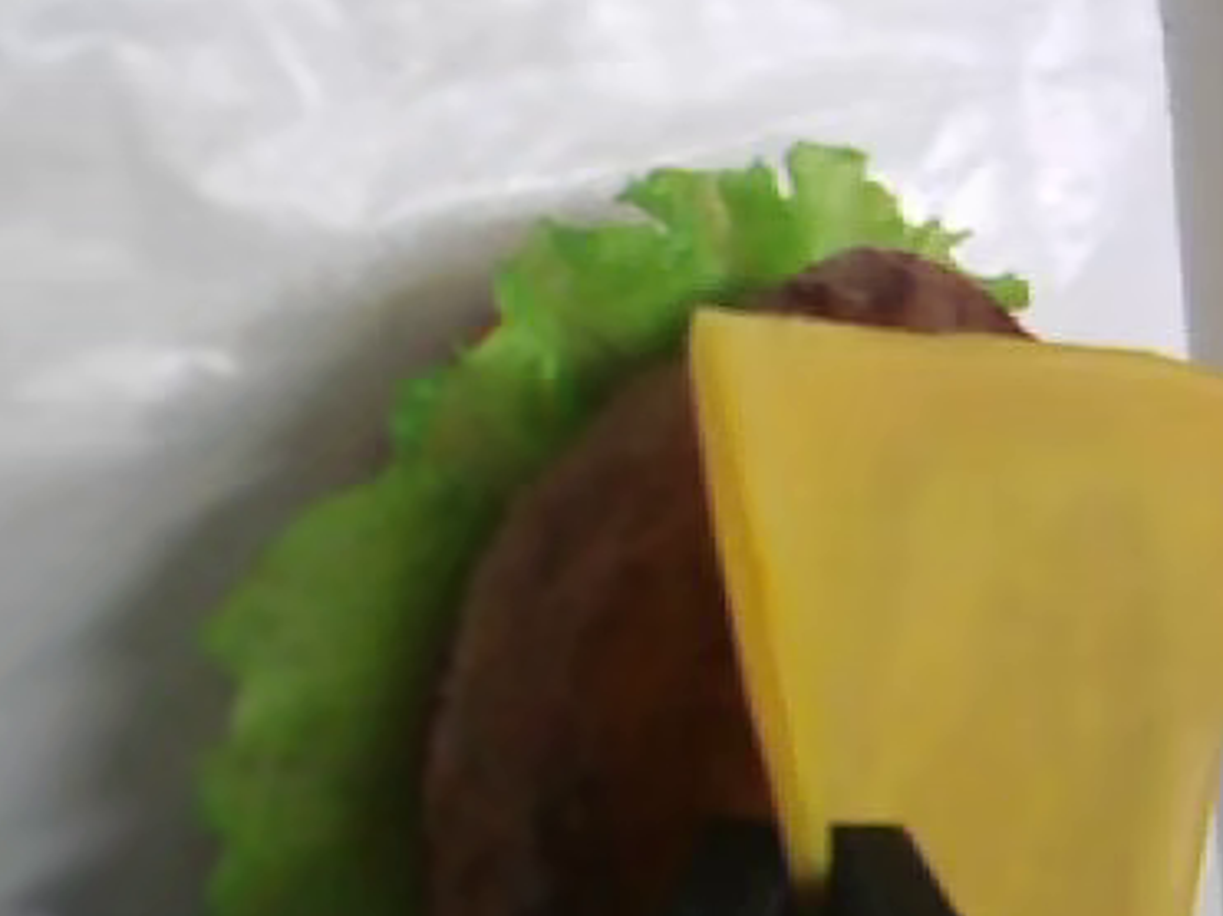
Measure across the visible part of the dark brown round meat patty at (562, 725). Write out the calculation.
Actual size ~ 2.6 cm
Edge pixels: (433, 751), (740, 691)
Size in the image = sqrt((740 - 433)**2 + (751 - 691)**2) = 313 px
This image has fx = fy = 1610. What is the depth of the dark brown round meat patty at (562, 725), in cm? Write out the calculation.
Distance from the camera = focal length * actual size / size in the image = 1610 * 2.6 / 313 = 13.4 cm
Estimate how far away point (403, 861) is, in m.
0.14
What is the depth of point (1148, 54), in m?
0.22
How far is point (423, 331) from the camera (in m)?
0.16
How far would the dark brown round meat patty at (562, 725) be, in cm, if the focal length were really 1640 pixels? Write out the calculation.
Distance from the camera = focal length * actual size / size in the image = 1640 * 2.6 / 313 = 13.6 cm
